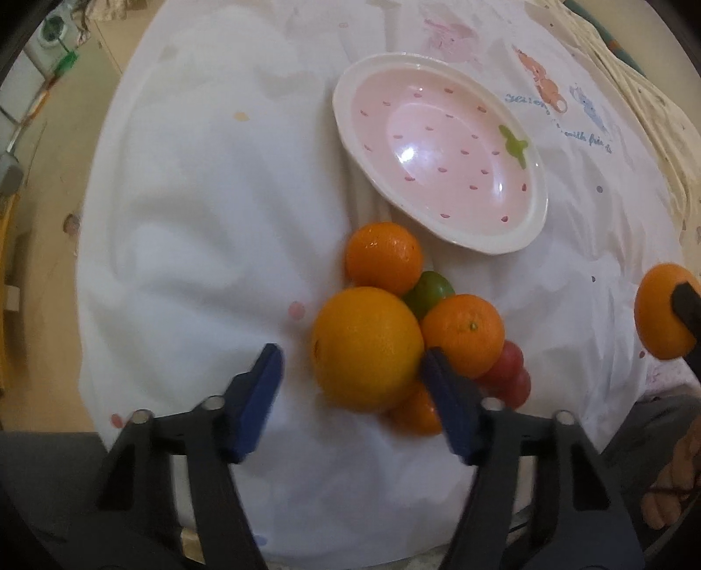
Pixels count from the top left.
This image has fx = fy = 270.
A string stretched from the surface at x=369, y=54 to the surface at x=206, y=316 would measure 25.7cm.
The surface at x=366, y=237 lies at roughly 14.1cm from the camera.
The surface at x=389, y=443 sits 13.8cm from the camera.
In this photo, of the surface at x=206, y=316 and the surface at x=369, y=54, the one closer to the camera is the surface at x=206, y=316.
